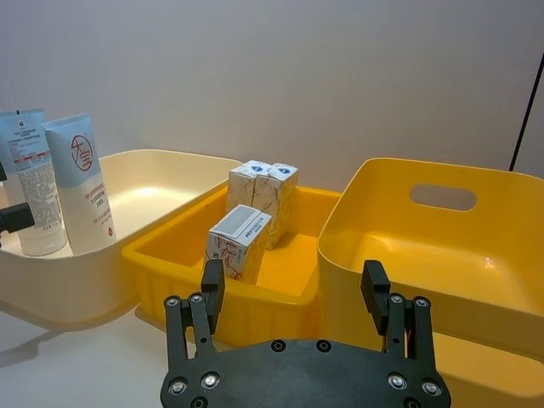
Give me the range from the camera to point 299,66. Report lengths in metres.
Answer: About 0.478 m
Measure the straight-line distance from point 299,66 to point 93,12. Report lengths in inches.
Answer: About 15.0 in
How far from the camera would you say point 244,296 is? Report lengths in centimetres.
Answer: About 24.9 cm
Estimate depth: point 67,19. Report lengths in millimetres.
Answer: About 592 mm
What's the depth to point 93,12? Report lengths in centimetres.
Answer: About 56.8 cm
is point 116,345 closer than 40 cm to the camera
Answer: Yes
